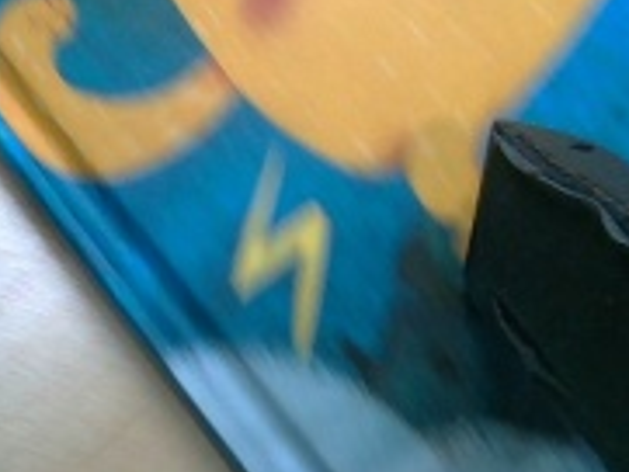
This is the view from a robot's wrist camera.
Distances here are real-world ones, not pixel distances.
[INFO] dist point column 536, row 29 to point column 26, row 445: 0.109 meters
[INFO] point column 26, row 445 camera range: 0.102 meters
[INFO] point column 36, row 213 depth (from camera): 0.108 meters
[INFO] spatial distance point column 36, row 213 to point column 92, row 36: 0.030 meters
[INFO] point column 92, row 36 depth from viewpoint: 0.113 meters
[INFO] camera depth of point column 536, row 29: 0.140 meters
